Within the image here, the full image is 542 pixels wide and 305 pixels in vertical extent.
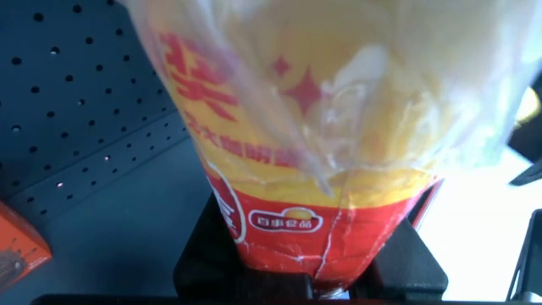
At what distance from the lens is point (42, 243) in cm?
27.2

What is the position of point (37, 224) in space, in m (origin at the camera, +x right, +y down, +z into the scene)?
(-0.248, 0.071, 0.291)

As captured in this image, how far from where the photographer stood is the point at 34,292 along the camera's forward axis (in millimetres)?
267

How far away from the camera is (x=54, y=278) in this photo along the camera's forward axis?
280mm

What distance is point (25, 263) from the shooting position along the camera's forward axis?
0.254 metres

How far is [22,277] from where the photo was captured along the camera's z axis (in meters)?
0.264

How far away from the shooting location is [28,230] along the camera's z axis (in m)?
0.259

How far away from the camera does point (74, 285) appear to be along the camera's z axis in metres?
0.284

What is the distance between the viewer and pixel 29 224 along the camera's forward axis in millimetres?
274

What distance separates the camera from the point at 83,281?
0.288m
